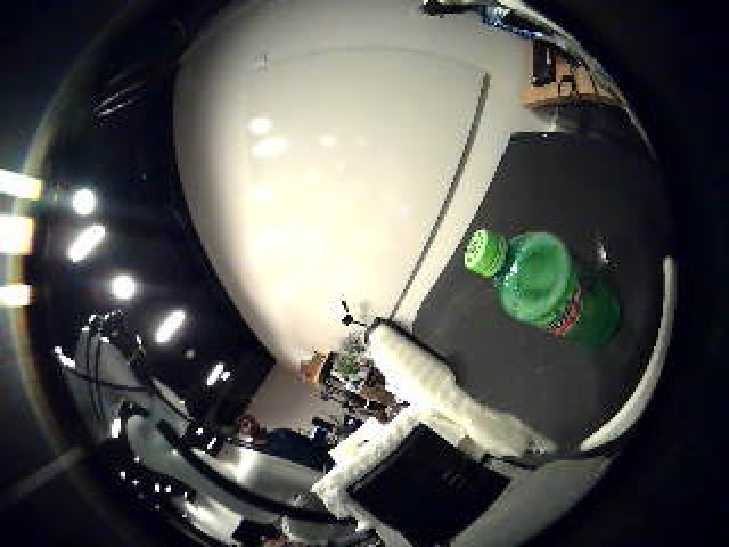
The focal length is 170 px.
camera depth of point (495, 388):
23.1 centimetres
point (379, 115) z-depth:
60.4 centimetres
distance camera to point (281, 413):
453.1 centimetres
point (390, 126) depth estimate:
62.4 centimetres
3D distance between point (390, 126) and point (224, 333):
519.3 centimetres
